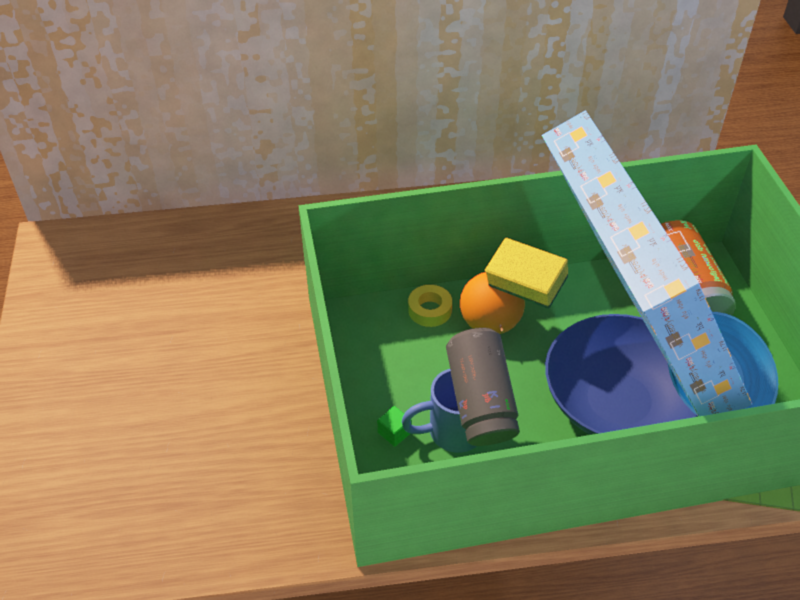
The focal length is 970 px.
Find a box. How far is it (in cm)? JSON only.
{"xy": [649, 268], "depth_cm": 90.4}
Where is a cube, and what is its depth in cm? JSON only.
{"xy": [392, 426], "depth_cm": 112.8}
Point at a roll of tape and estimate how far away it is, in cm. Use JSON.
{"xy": [430, 296], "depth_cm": 129.2}
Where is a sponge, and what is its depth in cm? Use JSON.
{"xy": [527, 273], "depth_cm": 116.5}
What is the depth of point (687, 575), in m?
1.95
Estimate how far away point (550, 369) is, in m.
1.17
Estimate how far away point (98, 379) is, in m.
1.22
